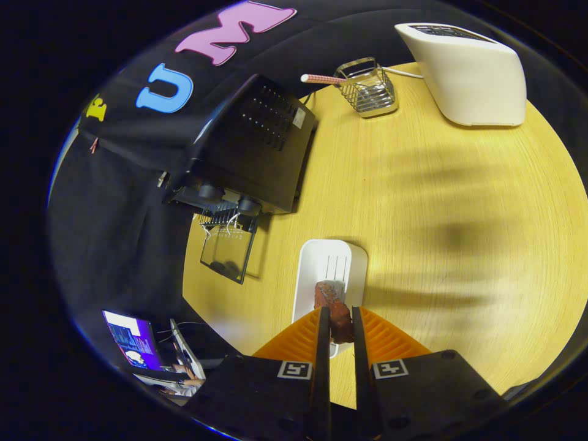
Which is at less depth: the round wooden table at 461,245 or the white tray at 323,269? The round wooden table is closest.
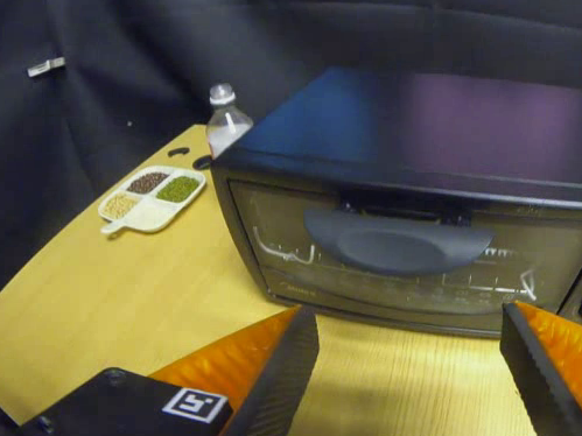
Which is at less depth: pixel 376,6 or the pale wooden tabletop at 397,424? The pale wooden tabletop at 397,424 is closest.
